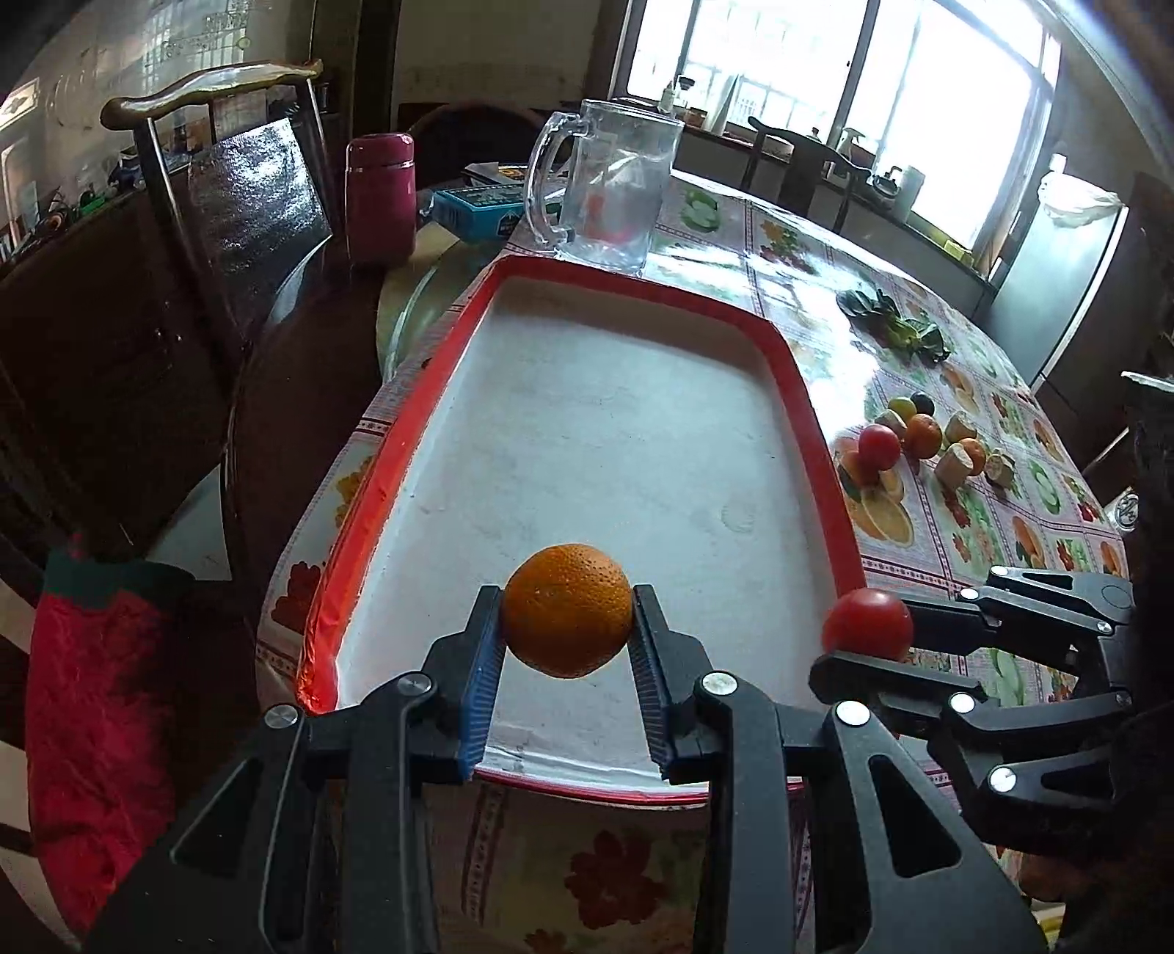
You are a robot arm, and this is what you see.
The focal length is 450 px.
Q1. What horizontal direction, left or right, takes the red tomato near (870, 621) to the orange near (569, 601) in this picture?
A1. left

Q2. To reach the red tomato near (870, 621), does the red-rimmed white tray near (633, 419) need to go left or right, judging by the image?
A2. right

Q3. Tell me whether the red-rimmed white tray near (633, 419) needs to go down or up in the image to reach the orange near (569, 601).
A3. down

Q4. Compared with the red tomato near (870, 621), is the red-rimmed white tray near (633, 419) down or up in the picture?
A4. up

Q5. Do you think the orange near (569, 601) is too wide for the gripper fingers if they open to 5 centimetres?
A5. No

